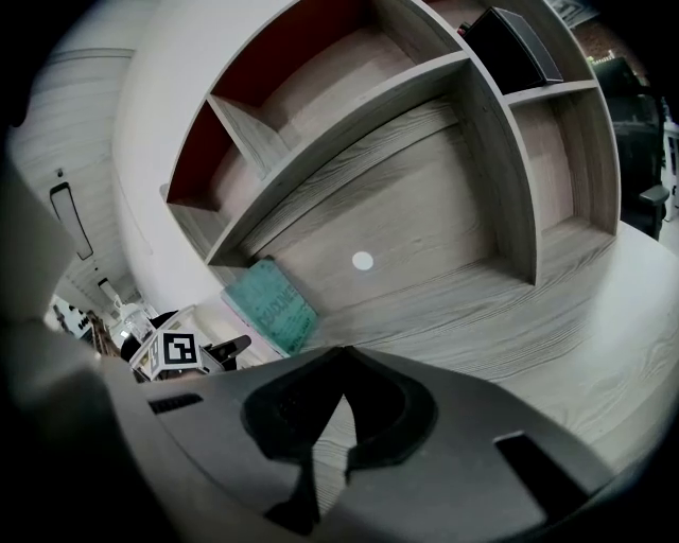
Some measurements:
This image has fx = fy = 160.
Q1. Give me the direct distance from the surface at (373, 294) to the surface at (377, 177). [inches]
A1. approximately 10.9 inches

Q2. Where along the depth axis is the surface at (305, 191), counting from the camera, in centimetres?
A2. approximately 30.5 centimetres

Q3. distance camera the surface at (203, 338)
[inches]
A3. approximately 45.5 inches

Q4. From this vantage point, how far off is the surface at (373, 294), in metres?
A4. approximately 0.416 metres

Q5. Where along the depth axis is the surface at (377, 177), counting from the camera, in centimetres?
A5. approximately 27.3 centimetres

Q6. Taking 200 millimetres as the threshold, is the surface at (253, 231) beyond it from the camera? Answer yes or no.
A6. yes

